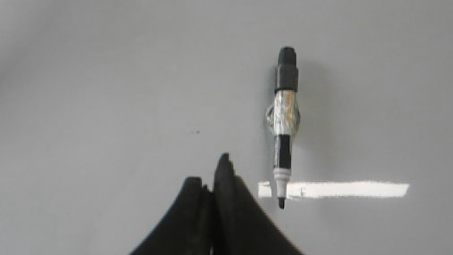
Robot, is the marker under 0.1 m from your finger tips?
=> no
